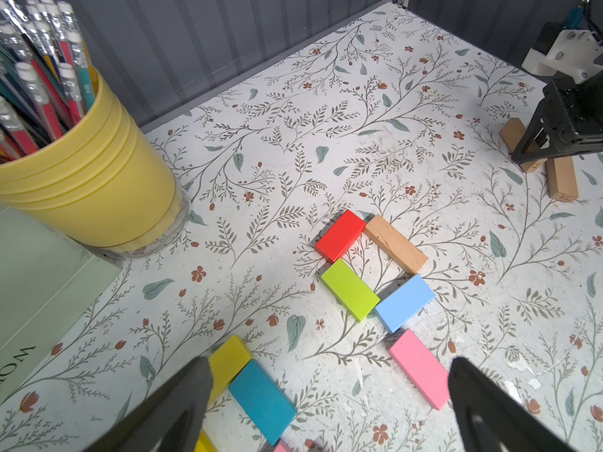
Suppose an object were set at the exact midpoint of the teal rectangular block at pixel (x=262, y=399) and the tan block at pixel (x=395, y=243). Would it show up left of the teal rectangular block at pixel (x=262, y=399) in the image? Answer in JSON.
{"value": "no"}
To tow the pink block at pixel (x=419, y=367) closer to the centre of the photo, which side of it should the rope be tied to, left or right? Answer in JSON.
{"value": "left"}
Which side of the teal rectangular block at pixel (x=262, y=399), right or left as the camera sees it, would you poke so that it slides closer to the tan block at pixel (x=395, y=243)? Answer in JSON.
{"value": "left"}
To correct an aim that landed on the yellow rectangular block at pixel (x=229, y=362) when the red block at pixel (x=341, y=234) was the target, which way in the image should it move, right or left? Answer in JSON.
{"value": "right"}
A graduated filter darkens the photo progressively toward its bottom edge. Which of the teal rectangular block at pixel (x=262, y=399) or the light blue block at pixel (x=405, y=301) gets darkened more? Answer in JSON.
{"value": "the teal rectangular block"}
